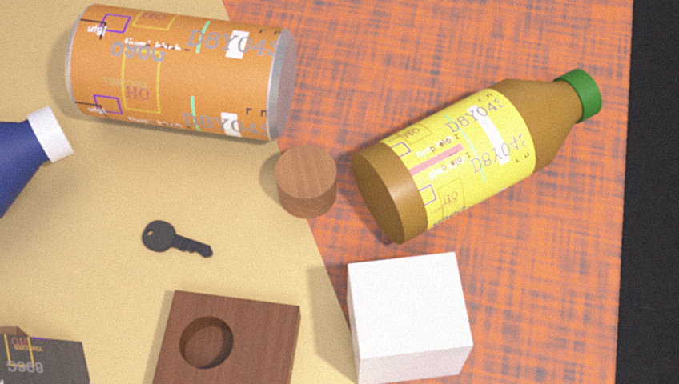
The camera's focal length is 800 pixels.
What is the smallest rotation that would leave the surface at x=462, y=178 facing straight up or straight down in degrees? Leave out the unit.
45

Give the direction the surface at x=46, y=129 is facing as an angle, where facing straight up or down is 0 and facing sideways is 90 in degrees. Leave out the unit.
23

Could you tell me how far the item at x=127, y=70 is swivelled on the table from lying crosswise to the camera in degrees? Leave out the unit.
9

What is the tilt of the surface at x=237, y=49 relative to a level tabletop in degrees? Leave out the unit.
4

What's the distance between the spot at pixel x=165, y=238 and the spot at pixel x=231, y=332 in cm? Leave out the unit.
7.0

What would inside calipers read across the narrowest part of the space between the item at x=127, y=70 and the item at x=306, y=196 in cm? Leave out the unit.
1.2

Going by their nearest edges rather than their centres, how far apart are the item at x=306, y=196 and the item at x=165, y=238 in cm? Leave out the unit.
4.8

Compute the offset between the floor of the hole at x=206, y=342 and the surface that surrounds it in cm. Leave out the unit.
1.8

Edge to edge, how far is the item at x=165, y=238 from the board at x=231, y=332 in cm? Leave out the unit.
2.7

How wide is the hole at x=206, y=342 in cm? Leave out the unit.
2.8

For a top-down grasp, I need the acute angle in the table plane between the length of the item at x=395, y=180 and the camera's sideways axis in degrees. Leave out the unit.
30

